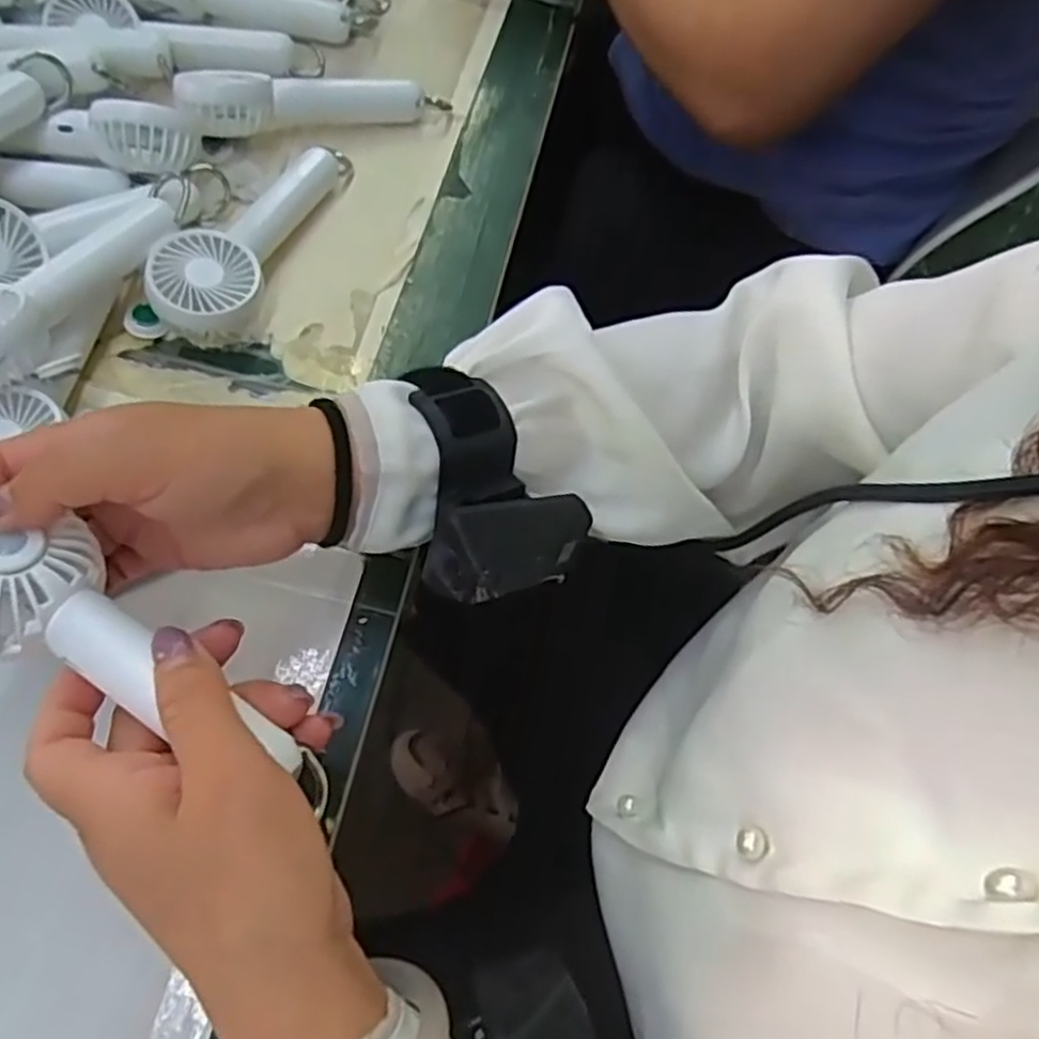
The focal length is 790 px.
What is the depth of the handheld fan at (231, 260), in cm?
43.9
